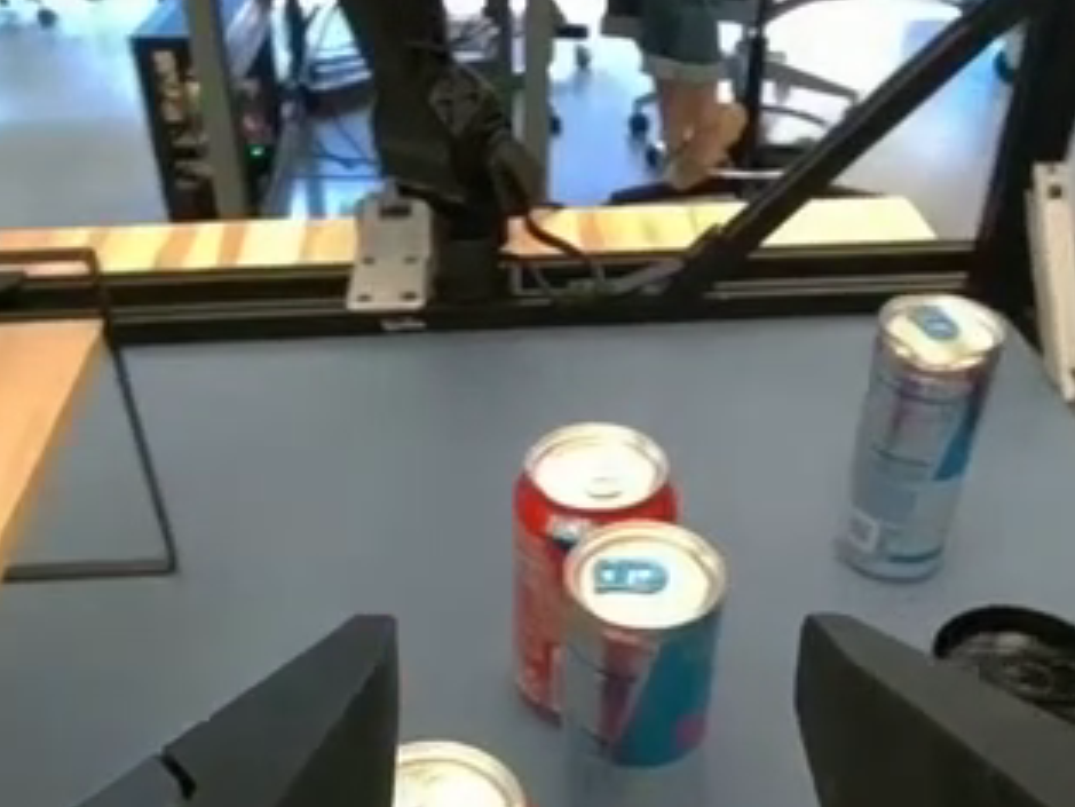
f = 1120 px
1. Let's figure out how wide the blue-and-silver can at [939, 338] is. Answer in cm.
4.9cm
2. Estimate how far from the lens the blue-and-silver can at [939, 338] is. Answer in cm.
50.0cm
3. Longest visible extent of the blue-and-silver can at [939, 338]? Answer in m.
0.143m
